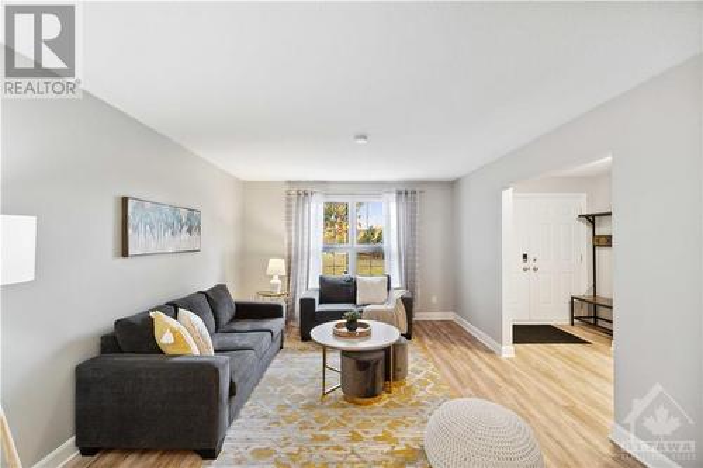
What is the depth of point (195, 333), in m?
2.680
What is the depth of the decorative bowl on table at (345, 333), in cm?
318.6
